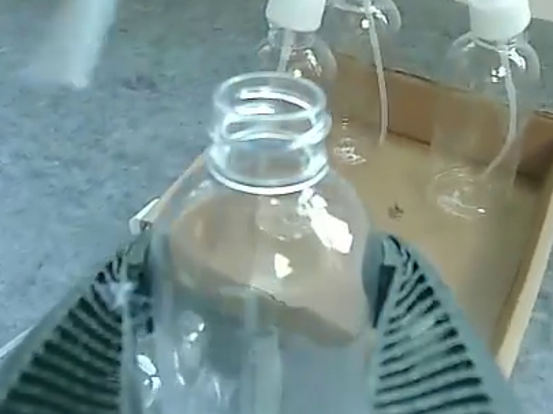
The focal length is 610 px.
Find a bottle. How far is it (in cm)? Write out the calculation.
Location: (492, 75)
Endpoints: (445, 64), (539, 79)
Span in the image = √((539 − 445)² + (79 − 64)²) = 95 px
Actual span ≈ 3.9 cm
Depth = focal length × actual span / span in the image = 610 × 3.9 / 95 = 25.0 cm
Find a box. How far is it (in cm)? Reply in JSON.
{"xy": [494, 264], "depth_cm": 28.6}
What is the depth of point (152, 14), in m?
0.47
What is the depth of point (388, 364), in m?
0.09
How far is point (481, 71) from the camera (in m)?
0.26
